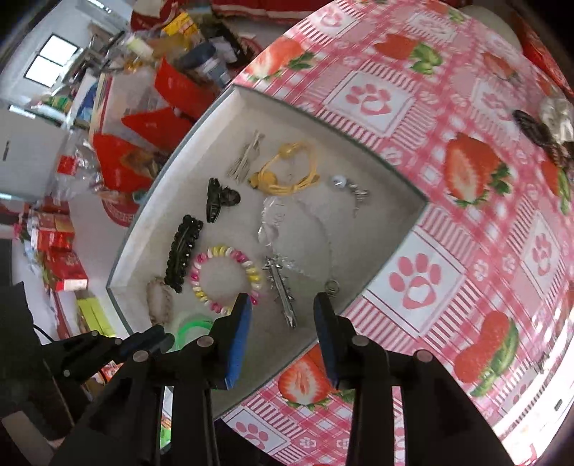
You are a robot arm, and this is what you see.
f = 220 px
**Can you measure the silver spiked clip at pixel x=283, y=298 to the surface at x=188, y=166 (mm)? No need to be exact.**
The surface at x=188, y=166 lies at a distance from the silver spiked clip at pixel x=283, y=298 of about 167 mm.

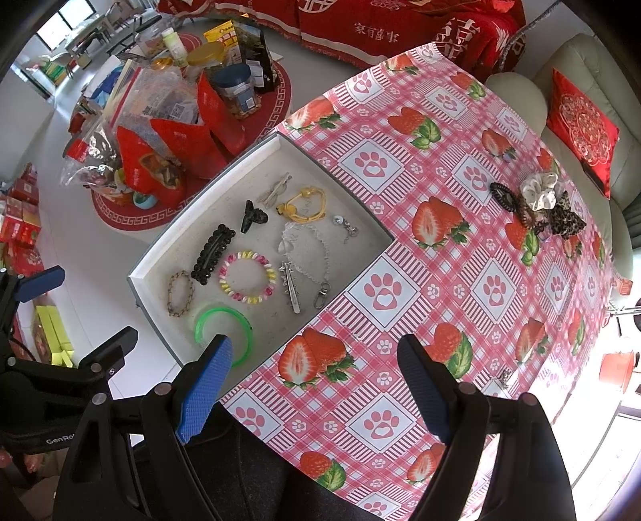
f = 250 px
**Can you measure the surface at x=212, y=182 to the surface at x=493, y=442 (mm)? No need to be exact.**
The surface at x=493, y=442 lies at a distance from the surface at x=212, y=182 of about 572 mm.

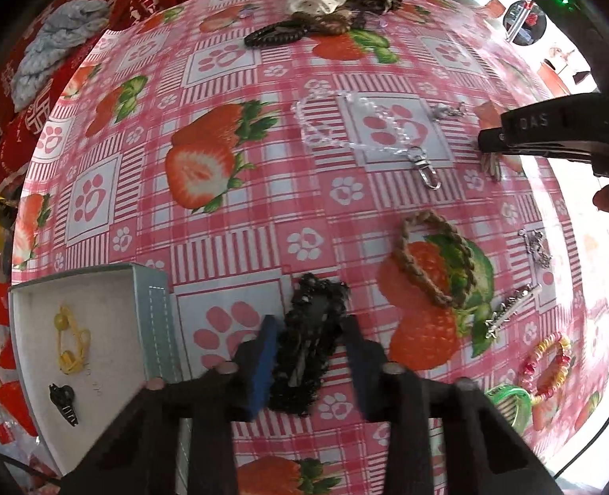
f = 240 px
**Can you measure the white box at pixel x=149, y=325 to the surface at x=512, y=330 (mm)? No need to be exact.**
The surface at x=512, y=330 lies at a distance from the white box at pixel x=149, y=325 of about 223 mm.

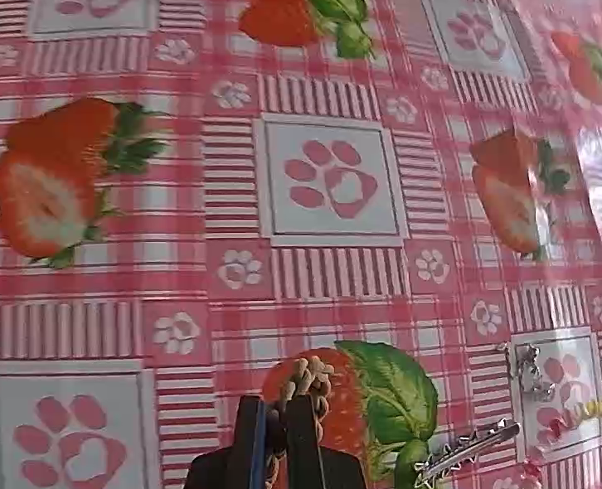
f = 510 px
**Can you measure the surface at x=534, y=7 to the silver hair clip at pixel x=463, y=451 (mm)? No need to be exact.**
The silver hair clip at pixel x=463, y=451 lies at a distance from the surface at x=534, y=7 of about 350 mm.

